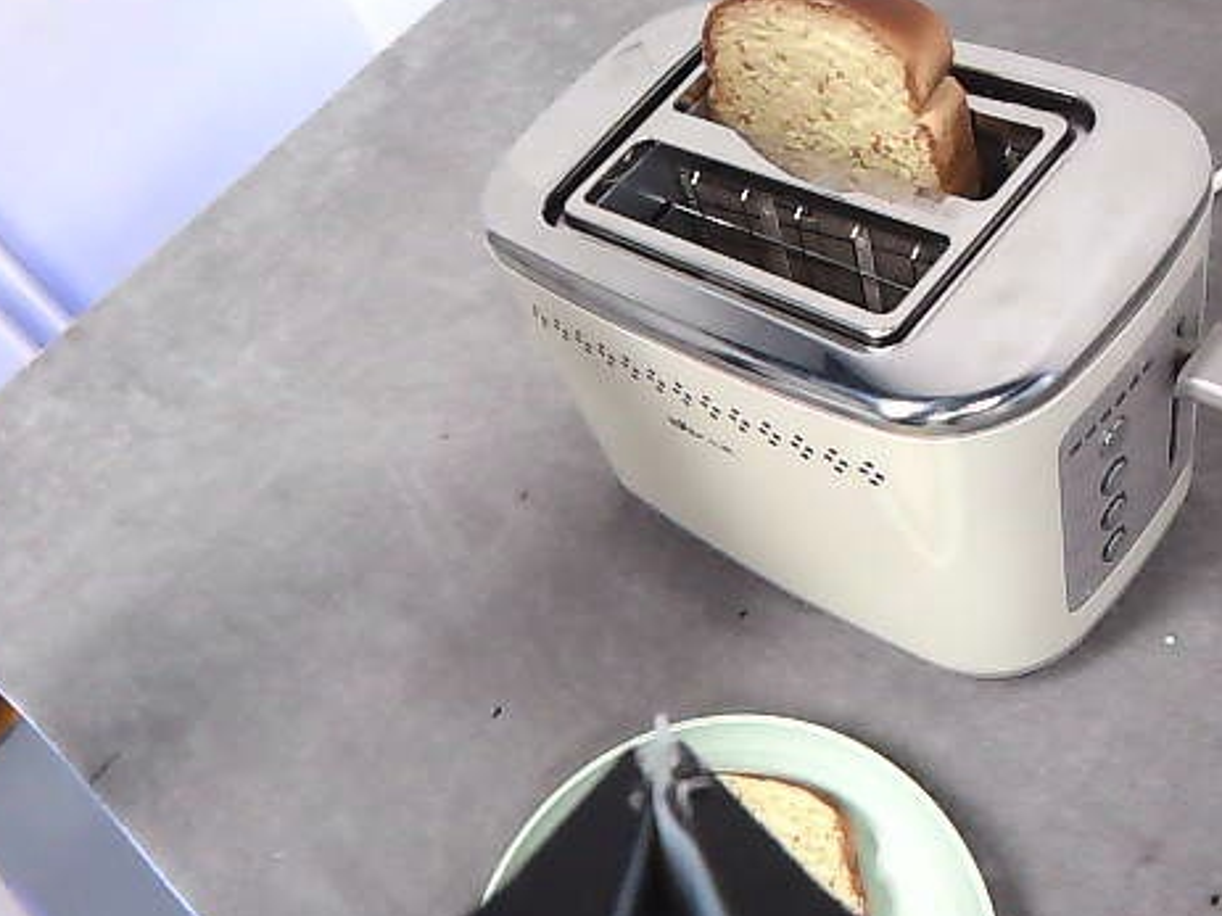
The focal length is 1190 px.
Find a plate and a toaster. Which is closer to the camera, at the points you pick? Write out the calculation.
Plate: pixel (930, 901), depth ≈ 43.9 cm
Toaster: pixel (917, 405), depth ≈ 34.8 cm
Compare the depths: 34.8 < 43.9
Closer to the camera: toaster
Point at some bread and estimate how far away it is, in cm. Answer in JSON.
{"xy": [830, 62], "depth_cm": 41.3}
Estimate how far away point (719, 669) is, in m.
0.528
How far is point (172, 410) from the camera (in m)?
0.750
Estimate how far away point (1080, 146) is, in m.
0.384
